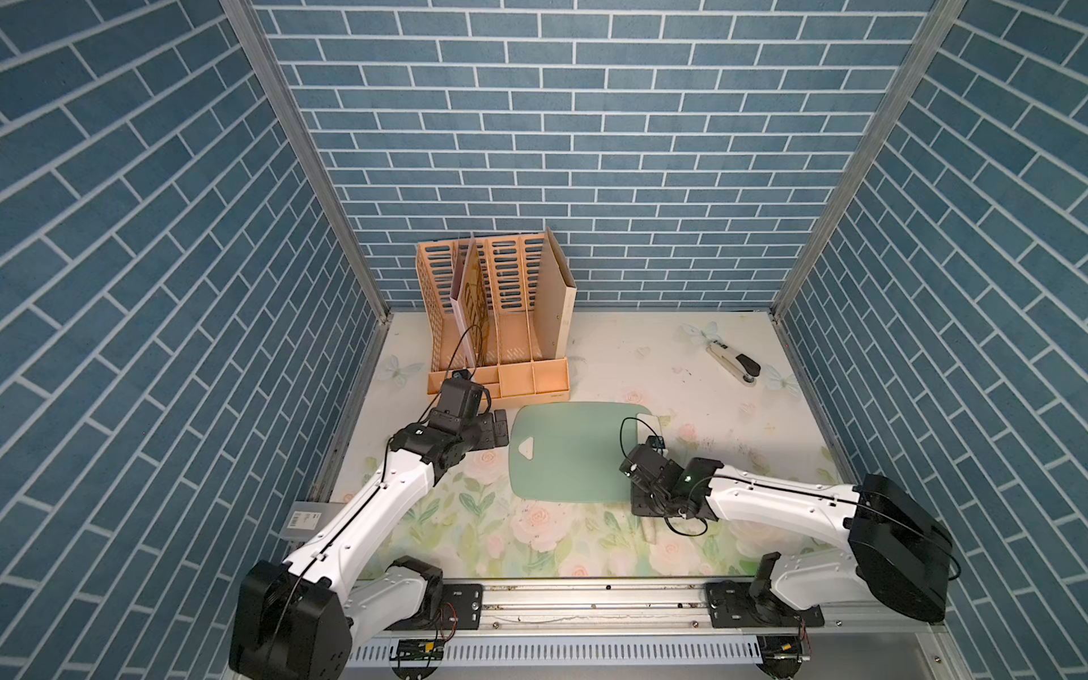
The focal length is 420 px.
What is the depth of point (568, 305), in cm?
88.3
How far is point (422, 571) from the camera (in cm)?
65.7
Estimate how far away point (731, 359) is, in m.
1.096
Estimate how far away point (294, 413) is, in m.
0.868
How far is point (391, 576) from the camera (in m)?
0.612
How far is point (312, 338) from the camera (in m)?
0.934
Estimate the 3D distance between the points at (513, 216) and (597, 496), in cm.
68.5
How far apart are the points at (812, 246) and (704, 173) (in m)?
0.375
